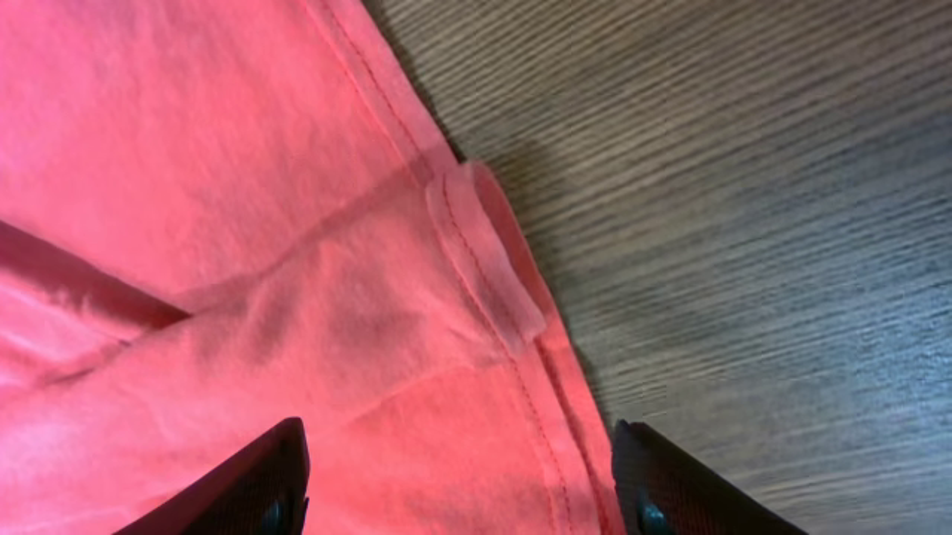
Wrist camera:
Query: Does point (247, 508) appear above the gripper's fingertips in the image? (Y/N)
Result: N
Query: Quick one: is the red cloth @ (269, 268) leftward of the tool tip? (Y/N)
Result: Y
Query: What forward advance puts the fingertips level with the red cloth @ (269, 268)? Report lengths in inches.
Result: 3.1 inches
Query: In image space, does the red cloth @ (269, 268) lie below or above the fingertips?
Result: above
